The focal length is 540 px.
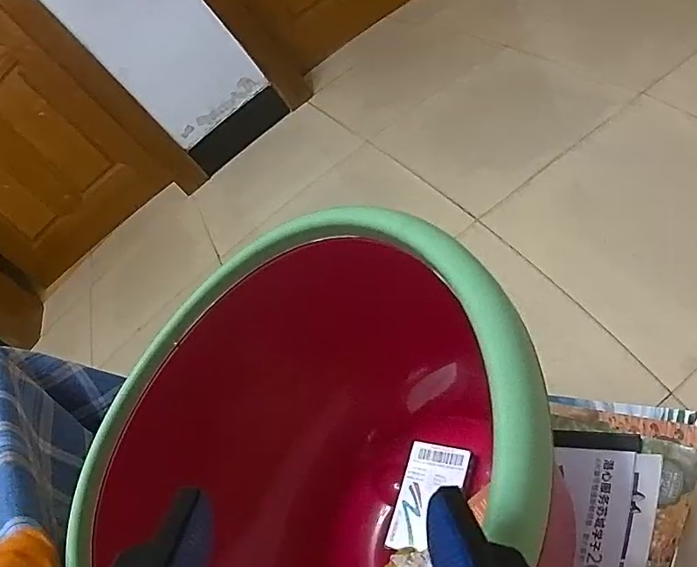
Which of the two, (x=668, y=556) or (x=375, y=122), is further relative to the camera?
(x=375, y=122)

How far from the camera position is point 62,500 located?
1.007 ft

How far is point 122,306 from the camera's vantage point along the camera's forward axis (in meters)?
1.552

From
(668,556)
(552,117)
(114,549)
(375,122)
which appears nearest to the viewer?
(114,549)

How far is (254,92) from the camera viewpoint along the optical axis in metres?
1.700

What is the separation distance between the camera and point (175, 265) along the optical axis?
152.0 cm

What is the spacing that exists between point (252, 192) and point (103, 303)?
624 mm

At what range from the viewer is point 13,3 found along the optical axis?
120.5 centimetres

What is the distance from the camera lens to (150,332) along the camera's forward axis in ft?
4.488

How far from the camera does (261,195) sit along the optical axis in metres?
1.503

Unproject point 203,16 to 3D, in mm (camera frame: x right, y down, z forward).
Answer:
(-431, -853, 1494)

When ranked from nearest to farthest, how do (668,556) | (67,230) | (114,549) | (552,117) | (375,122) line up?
(114,549) < (668,556) < (552,117) < (375,122) < (67,230)

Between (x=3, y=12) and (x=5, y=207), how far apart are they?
789 millimetres

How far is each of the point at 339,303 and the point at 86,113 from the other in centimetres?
176.5

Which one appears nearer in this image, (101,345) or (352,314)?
(352,314)

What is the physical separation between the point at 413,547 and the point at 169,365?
0.227 m

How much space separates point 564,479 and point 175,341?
290 millimetres

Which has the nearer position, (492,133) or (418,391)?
(418,391)

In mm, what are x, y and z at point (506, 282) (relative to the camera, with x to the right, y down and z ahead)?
(266, -6, 882)

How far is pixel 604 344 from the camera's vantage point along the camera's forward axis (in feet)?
2.356

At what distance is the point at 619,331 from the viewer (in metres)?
0.719

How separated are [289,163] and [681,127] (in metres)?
1.050

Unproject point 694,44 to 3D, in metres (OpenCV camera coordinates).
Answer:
(0.846, -0.621, 1.024)
